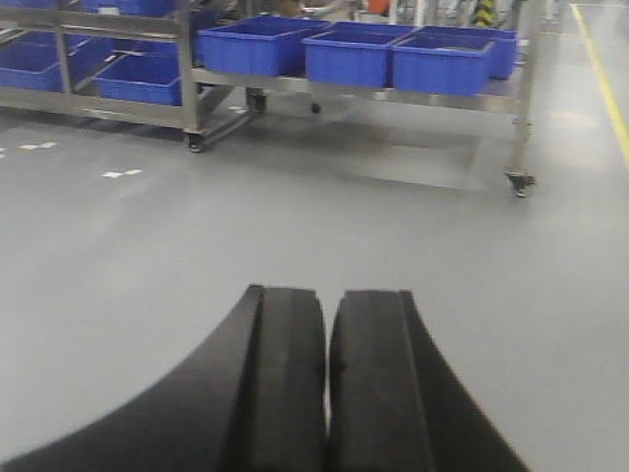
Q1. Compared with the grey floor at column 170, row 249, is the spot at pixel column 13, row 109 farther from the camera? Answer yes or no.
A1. Yes

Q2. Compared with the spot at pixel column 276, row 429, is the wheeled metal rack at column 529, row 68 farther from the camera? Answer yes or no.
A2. Yes

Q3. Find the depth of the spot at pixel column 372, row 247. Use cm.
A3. Approximately 213 cm

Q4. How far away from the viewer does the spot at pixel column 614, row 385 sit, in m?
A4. Approximately 1.56 m

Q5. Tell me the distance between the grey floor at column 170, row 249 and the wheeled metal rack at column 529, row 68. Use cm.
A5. Approximately 144 cm

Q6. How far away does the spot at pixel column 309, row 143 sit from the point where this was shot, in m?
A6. Approximately 3.02 m

